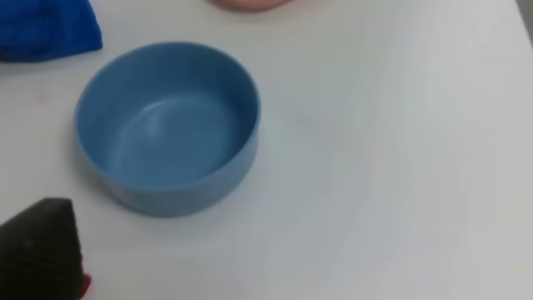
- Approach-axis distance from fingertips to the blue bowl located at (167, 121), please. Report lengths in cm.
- 28.2 cm
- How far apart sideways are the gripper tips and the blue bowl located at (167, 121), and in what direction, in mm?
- 98 mm to the left
